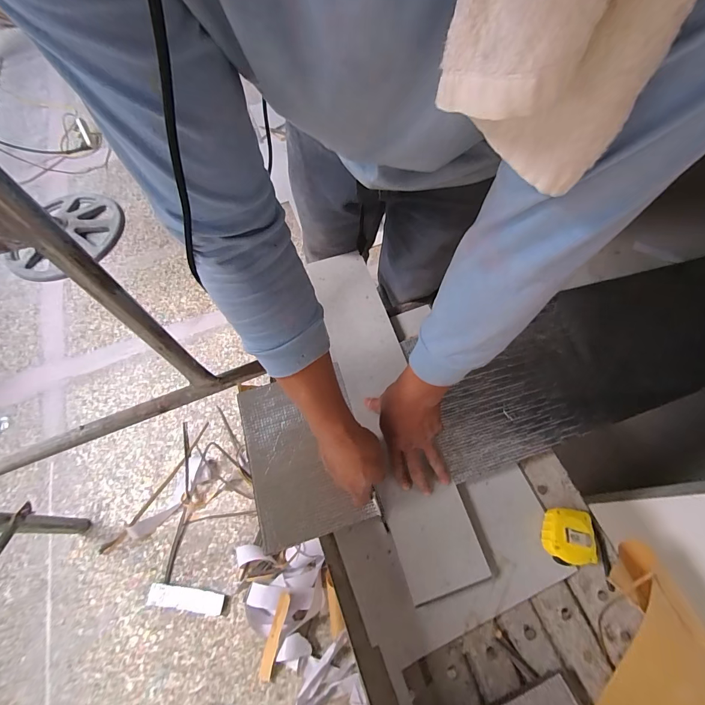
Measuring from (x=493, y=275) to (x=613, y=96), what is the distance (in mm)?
141

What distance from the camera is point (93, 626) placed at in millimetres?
897

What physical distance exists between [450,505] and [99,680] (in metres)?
1.010

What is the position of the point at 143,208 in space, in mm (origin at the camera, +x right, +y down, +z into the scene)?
(-922, -638, 1531)

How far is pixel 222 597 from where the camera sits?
2.966ft

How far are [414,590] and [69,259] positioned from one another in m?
0.564

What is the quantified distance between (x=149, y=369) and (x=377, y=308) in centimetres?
93.3

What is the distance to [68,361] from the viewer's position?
1212mm

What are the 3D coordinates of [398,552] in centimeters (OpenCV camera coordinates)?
(6.5, 28.3, 49.0)

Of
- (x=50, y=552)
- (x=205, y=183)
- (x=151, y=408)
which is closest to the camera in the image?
(x=205, y=183)

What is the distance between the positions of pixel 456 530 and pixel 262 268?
0.446m

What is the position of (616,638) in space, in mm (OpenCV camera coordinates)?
(353, 383, 464)

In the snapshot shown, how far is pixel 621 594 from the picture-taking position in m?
0.475

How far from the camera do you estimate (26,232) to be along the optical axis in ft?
1.037

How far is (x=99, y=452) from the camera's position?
107.9 cm

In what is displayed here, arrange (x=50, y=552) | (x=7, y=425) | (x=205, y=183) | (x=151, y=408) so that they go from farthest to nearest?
(x=7, y=425) > (x=50, y=552) > (x=151, y=408) > (x=205, y=183)

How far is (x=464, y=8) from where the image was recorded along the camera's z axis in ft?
0.466

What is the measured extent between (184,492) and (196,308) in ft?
2.113

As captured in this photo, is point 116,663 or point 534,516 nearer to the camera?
point 534,516

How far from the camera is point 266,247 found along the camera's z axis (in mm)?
322

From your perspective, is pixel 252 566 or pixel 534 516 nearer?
pixel 534 516

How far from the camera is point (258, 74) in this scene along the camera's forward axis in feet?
0.736

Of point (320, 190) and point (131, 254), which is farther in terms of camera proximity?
point (131, 254)
